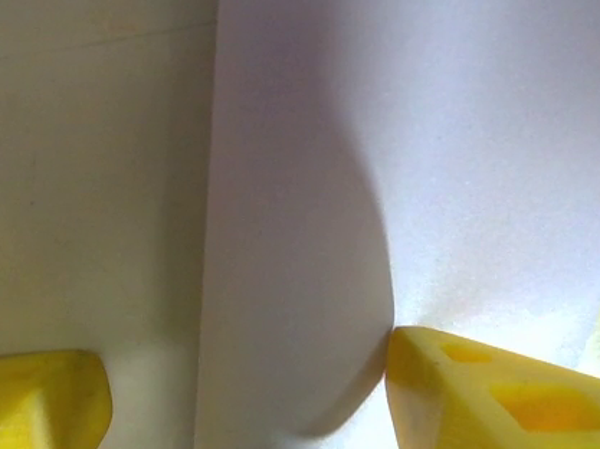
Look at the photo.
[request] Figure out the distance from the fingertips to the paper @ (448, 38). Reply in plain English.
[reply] The paper @ (448, 38) sits 6.1 centimetres from the gripper's fingertips.
